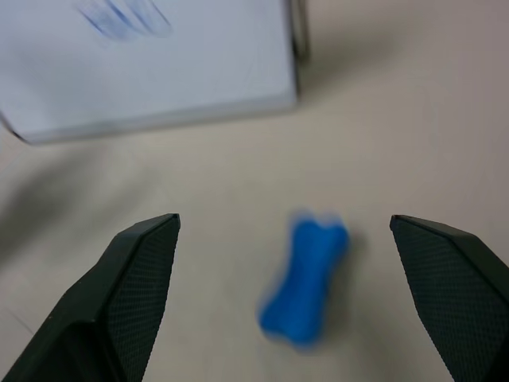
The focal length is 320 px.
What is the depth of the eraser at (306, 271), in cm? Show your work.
Real size ≈ 6.9 cm
Edges: (285, 338), (324, 219)
Apparent size = √((324 - 285)² + (338 - 219)²) = 125 px
Depth = focal length · real size / apparent size = 320 · 6.9 / 125 = 17.7 cm
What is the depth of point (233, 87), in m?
0.270
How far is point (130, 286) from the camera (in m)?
0.064
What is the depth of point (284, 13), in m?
0.231
